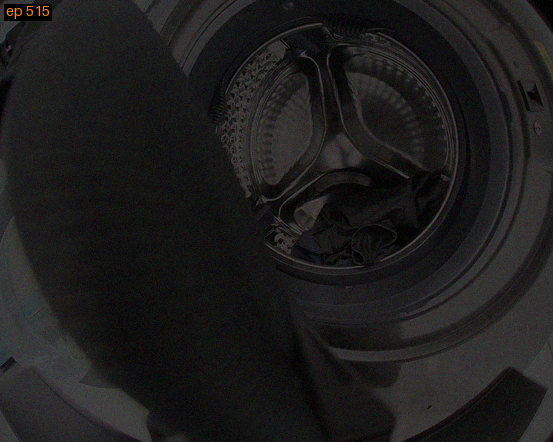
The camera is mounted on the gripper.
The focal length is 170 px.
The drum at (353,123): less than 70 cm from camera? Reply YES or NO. YES
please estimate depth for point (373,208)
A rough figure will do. 21 cm
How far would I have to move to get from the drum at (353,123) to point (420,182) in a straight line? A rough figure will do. 21 cm
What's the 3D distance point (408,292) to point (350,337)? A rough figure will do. 8 cm
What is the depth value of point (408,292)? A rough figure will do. 12 cm
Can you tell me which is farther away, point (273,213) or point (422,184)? point (273,213)
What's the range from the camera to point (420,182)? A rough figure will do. 17 cm
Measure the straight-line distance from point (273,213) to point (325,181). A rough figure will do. 18 cm
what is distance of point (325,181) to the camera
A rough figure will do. 39 cm
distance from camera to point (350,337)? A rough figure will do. 16 cm
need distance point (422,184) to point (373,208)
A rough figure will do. 7 cm
